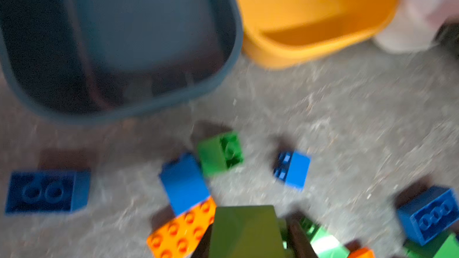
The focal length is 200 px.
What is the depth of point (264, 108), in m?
0.22
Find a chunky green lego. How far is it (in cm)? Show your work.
Pixel: (220, 154)
Endpoints: (214, 136), (225, 170)
Size in pixels = sqrt((225 - 214)^2 + (170 - 136)^2) = 36 px
Physical size ≈ 3.1 cm
Depth = focal length * physical size / size in pixels = 200 * 3.1 / 36 = 17.2 cm
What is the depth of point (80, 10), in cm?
19.8
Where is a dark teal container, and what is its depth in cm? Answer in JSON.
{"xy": [117, 28], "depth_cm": 20.2}
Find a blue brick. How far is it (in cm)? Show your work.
Pixel: (432, 211)
Endpoints: (404, 230), (456, 197)
Size in pixels = sqrt((456 - 404)^2 + (230 - 197)^2) = 62 px
Physical size ≈ 6.9 cm
Depth = focal length * physical size / size in pixels = 200 * 6.9 / 62 = 22.3 cm
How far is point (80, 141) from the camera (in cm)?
19.0
